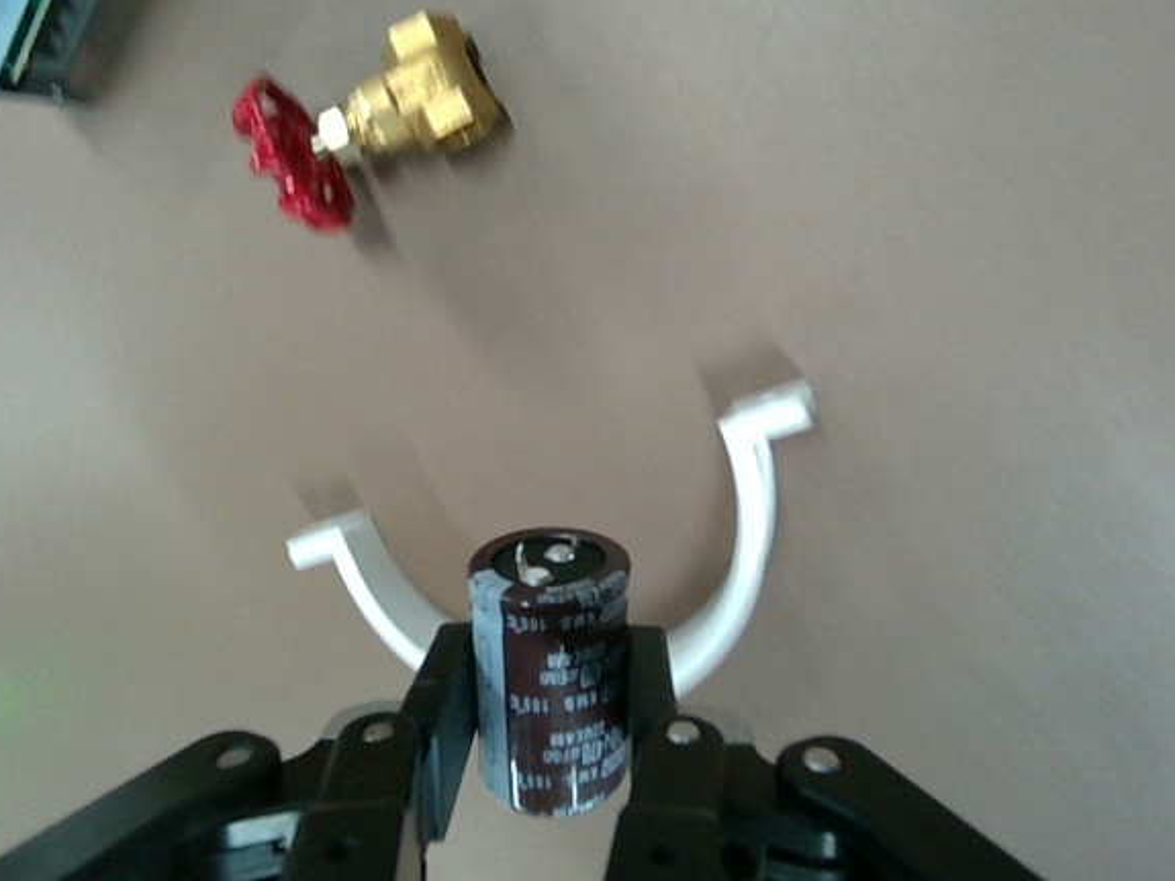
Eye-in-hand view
Input: how long the capacitor at (552,687) is? No need to be exact. Don't use digits.
Output: five centimetres
Input: I'd like to know the width of the capacitor at (552,687). No need to be exact. Don't use digits.
Output: three centimetres
Input: Can you tell how far the capacitor at (552,687) is from the camera? No need to be exact. Don't use digits.
Output: fourteen centimetres
